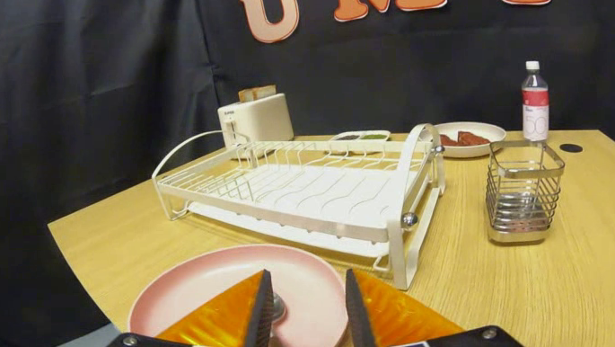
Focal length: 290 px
how far apart the bottle at <534, 102> and the white toaster at <256, 118>
In centimeters, please.
63.4
The white toaster at <256, 118> or the white dish at <470, 139>: which one is nearer the camera?
white dish
Can you tell how far the bottle at <534, 102> is from the camera, in centimeters?
43.2
Which of these two is further from the camera: the spot at <320, 1>, the spot at <227, 345>?
spot at <320, 1>
how far away is the white rack at <304, 187> from the camera in this shot
In centimeters, please.
49.4
Say whether the pink plate at <224, 280> sits closer to the lens than the spot at <247, 99> does. Answer yes or no.
yes
